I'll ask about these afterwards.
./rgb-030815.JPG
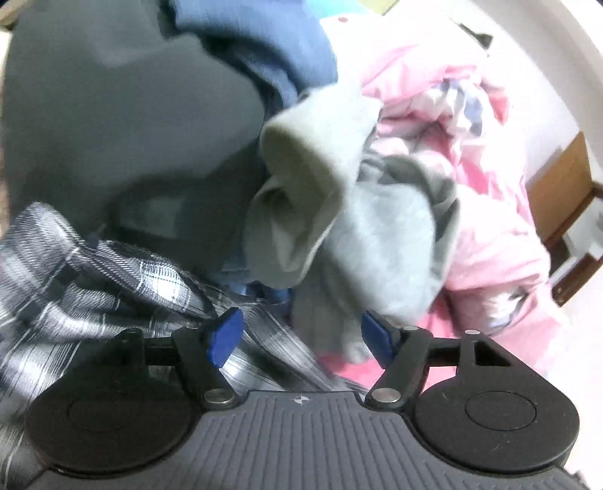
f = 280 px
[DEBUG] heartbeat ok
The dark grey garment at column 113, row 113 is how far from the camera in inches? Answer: 3.7 in
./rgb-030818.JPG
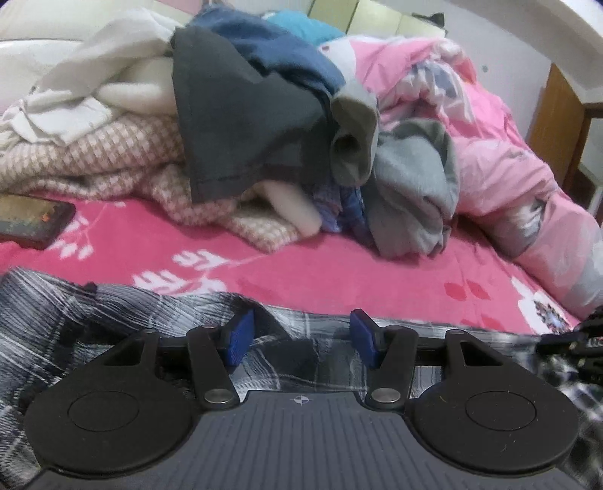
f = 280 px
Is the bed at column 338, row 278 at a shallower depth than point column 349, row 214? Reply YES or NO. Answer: YES
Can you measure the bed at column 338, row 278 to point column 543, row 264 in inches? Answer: 22.0 in
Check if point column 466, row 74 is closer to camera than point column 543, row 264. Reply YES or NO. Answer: NO
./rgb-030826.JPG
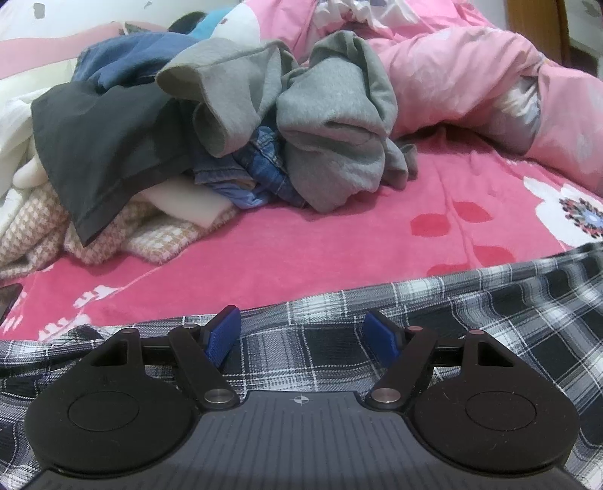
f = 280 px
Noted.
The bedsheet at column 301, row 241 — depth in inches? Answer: 9.5 in
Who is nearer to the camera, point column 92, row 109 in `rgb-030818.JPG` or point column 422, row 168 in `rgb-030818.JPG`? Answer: Point column 92, row 109 in `rgb-030818.JPG`
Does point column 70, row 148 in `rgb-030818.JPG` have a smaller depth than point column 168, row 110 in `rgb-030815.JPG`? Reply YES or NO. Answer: NO
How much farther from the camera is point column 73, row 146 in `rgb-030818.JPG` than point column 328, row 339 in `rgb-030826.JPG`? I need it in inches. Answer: 2.1 in
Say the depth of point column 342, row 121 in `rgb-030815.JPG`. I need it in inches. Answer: 5.2 in
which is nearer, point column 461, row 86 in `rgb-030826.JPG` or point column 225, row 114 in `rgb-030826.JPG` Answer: Point column 225, row 114 in `rgb-030826.JPG`
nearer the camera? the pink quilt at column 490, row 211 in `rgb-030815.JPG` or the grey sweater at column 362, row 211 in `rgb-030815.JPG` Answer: The grey sweater
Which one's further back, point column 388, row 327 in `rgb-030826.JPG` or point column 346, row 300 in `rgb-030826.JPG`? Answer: Point column 346, row 300 in `rgb-030826.JPG`
